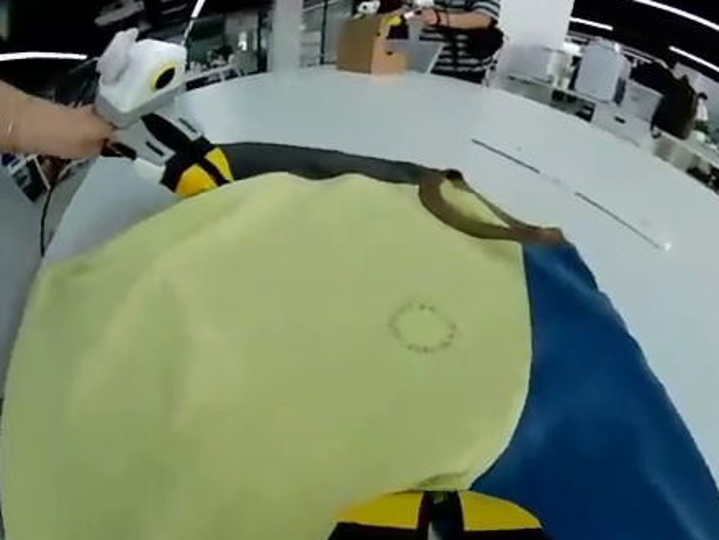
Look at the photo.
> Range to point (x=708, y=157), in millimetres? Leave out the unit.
1196
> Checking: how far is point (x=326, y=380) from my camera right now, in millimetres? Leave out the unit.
150
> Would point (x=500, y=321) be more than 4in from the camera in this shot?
yes
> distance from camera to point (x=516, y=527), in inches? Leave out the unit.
2.5
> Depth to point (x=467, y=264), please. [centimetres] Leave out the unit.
21.1
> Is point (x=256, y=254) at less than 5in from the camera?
no
